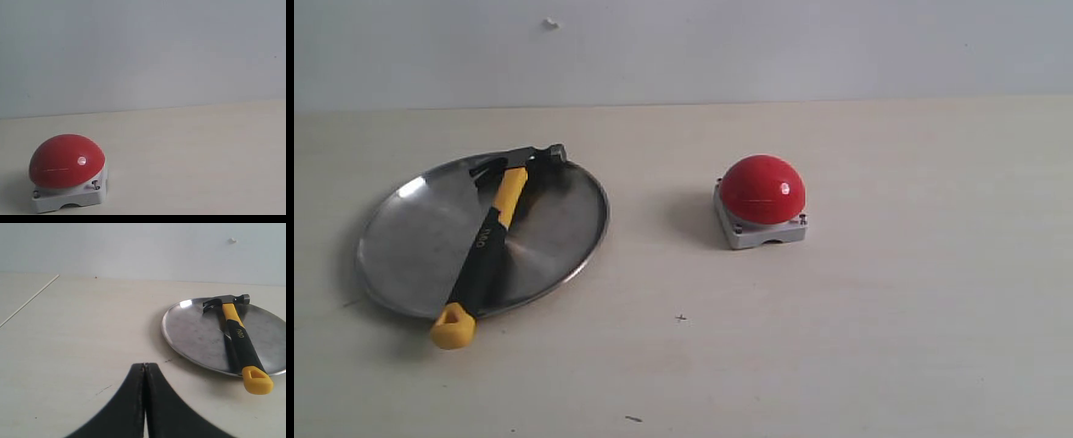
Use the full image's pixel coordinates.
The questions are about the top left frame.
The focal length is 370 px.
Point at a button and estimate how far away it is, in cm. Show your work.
Position in the image: (67, 163)
Opposite edges: (63, 135), (72, 204)
Size in the image = √((72 − 63)² + (204 − 135)²) = 70 px
Physical size ≈ 8.6 cm
Depth = focal length × physical size / size in the image = 370 × 8.6 / 70 = 45.5 cm
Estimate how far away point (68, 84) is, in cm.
68.1
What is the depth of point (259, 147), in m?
0.54
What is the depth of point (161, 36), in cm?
62.5
